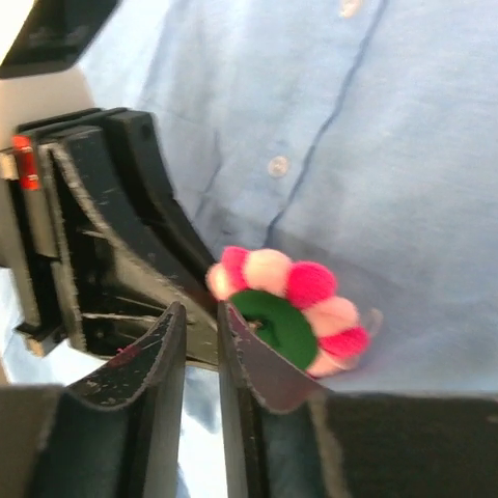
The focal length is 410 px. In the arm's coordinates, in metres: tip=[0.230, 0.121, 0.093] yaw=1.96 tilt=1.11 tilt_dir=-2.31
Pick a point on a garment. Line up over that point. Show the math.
Garment: at (367, 144)
Spot straight below the gripper: (303, 300)
Offset right in the picture ≈ 0.035 m
Offset up in the picture ≈ 0.073 m
Picture right, in the arm's axes = (cos(yaw), sin(yaw)) = (cos(1.96), sin(1.96)) = (-0.379, 0.925)
Picture up, in the arm's axes = (-sin(yaw), cos(yaw)) = (-0.925, -0.379)
Move = offset right * picture right + offset up * picture up = 0.035 * (-0.379, 0.925) + 0.073 * (-0.925, -0.379) = (-0.081, 0.005) m
Target = tip + move = (0.230, 0.121) + (-0.081, 0.005) = (0.149, 0.126) m
Length of the move = sqrt((-0.081)^2 + 0.005^2) = 0.081 m
Lined up already (within 0.02 m)? 0.081 >= 0.02, so no
